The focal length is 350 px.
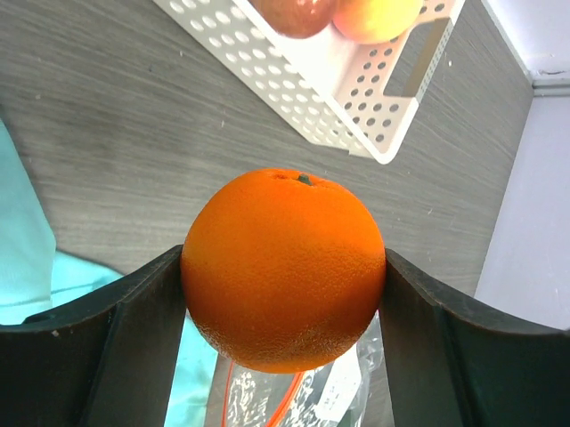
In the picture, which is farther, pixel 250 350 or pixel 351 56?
pixel 351 56

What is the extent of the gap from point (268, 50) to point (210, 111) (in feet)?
0.24

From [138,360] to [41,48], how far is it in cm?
18.2

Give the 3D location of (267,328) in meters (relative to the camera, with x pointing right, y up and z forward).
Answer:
(-0.005, -0.034, 0.104)

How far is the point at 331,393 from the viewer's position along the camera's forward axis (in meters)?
0.30

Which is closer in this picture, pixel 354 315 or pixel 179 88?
pixel 354 315

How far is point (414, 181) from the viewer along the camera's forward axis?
1.572ft

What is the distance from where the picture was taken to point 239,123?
0.28 meters

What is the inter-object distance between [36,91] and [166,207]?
0.335 ft

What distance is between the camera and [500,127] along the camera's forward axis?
0.65 metres

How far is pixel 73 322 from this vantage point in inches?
2.69

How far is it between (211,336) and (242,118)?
0.20 meters

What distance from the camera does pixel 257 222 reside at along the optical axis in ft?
0.36

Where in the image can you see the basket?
(356, 99)

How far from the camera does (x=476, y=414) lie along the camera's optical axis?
0.07m

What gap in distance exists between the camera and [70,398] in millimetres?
67

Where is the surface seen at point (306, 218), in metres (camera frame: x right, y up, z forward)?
(0.007, -0.001, 0.110)

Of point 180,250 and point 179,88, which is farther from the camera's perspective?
point 179,88
